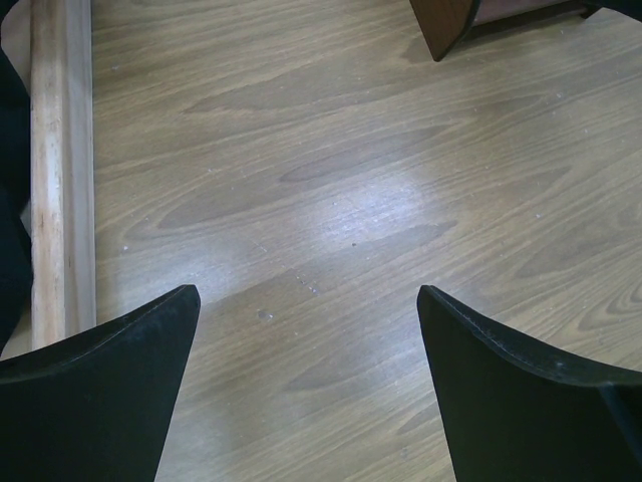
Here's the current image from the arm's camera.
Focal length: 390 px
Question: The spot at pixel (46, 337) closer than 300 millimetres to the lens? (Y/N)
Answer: Y

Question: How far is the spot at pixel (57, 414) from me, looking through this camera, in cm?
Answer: About 7.2 centimetres

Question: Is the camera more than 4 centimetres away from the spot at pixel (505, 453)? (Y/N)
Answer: Y

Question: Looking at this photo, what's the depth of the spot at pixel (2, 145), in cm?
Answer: About 22.2 centimetres

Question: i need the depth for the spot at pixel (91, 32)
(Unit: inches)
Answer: About 11.4 inches

